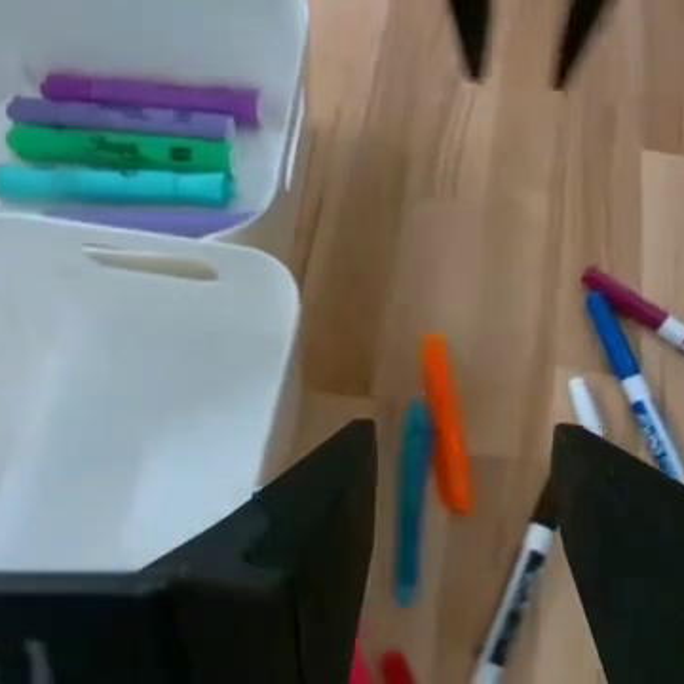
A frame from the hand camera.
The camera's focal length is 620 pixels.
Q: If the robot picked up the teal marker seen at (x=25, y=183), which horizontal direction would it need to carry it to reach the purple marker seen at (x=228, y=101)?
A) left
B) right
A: B)
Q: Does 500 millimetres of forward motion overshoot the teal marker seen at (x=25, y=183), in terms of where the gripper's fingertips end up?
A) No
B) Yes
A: B)
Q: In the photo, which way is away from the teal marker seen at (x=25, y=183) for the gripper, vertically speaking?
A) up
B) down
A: B)
